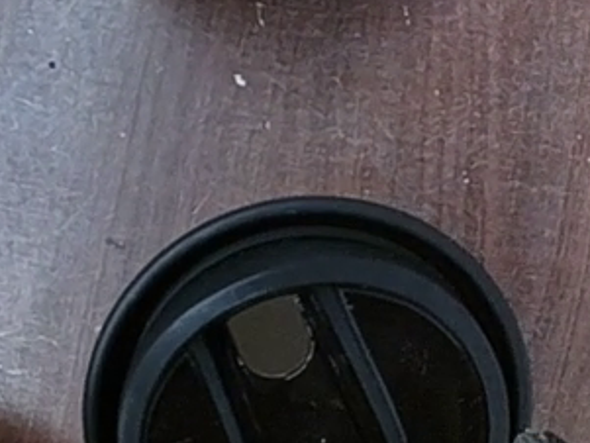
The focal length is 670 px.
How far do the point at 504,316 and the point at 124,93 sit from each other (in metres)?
0.168

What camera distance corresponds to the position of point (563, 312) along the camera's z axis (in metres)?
0.250

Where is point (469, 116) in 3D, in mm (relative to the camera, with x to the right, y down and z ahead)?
(67, -39, 247)

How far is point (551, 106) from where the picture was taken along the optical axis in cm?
24.9

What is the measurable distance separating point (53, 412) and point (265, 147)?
5.10 inches

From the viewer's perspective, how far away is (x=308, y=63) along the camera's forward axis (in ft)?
0.798

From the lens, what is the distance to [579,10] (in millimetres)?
250

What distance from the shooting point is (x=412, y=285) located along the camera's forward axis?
0.112m

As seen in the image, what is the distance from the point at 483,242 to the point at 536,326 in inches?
1.61

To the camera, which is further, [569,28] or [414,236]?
[569,28]

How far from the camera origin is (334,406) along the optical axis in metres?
0.116

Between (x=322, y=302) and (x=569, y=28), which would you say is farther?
(x=569, y=28)

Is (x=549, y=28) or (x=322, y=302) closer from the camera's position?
(x=322, y=302)

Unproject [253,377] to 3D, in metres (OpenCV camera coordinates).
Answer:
(-0.007, 0.027, 0.115)

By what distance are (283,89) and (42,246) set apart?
0.108 meters

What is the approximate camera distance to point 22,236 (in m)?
0.236

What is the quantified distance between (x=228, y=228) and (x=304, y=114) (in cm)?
12.8

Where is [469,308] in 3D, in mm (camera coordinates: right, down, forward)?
(33, 17, 123)

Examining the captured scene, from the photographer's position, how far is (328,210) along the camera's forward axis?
12.4 centimetres

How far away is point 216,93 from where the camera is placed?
0.241 meters

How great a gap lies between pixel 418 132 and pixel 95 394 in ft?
0.538
